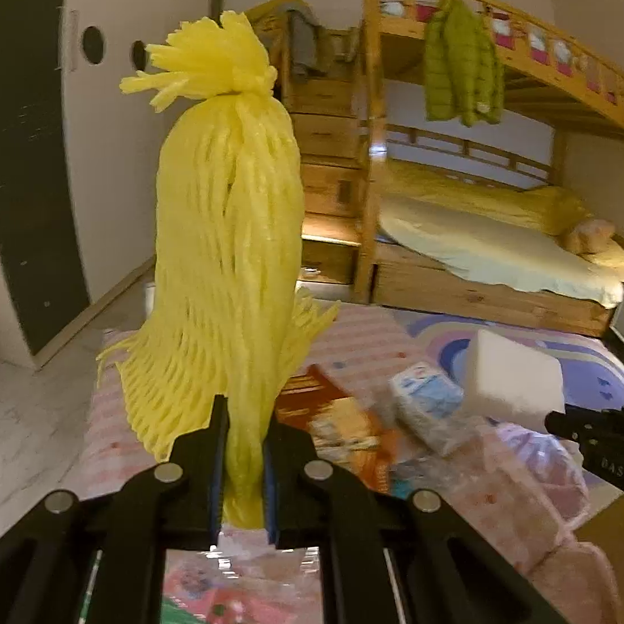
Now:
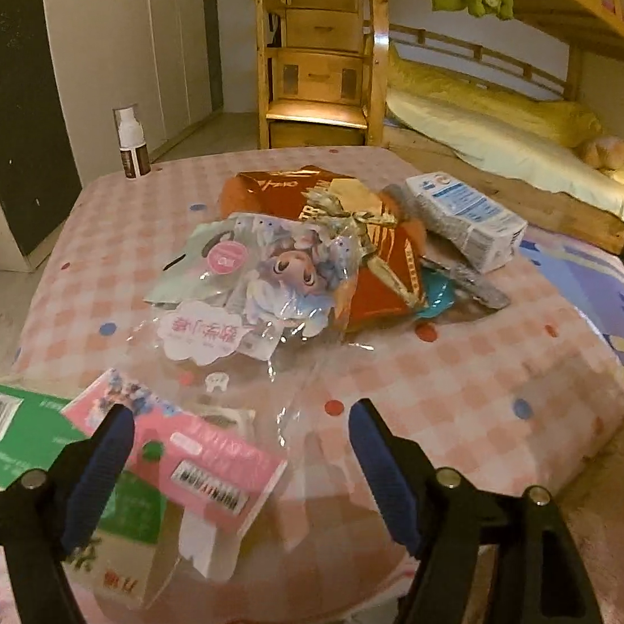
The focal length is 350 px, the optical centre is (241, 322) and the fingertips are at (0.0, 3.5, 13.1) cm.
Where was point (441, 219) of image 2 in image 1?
[413, 418]
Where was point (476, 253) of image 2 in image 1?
[438, 445]
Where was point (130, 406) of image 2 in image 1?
[200, 584]
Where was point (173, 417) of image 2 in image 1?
[229, 591]
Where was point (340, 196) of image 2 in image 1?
[338, 423]
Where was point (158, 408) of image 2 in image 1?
[220, 585]
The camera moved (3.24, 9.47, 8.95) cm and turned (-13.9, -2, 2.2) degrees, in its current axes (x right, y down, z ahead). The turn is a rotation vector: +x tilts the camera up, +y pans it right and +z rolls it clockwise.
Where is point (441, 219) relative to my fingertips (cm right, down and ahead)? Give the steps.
Same point in image 1: (413, 418)
Lens distortion: too large to triangulate
Depth ~ 23.6 cm
Right of the camera ~ 15.8 cm
Down from the camera ~ -8.2 cm
Offset = (right, down, depth) - fingertips = (15.8, -8.2, 23.6) - (0.0, 3.5, 13.1) = (15.8, -11.7, 10.5) cm
Between the fingers? no
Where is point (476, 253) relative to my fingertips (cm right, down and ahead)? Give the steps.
Same point in image 1: (438, 445)
Lens distortion: too large to triangulate
Depth ~ 21.9 cm
Right of the camera ~ 18.0 cm
Down from the camera ~ -5.3 cm
Offset = (right, down, depth) - fingertips = (18.0, -5.3, 21.9) - (0.0, 3.5, 13.1) = (18.0, -8.8, 8.8) cm
Between the fingers? no
